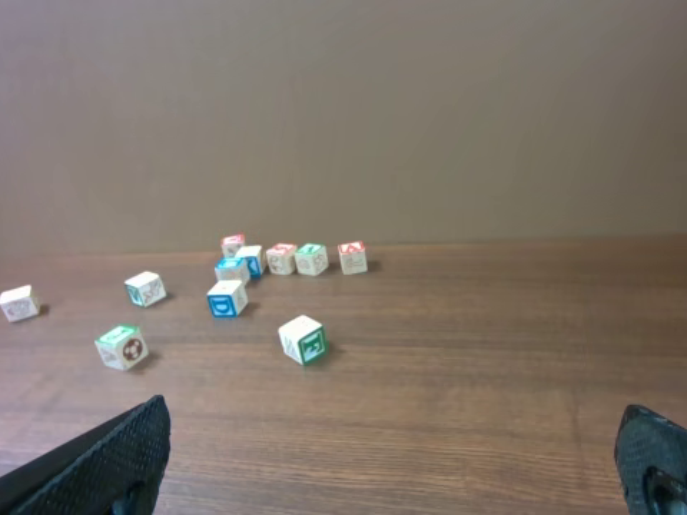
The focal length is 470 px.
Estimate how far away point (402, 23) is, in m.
0.522
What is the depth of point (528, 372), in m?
0.380
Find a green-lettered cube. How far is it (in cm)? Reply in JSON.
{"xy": [304, 341], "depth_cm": 41.3}
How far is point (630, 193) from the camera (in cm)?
57.1
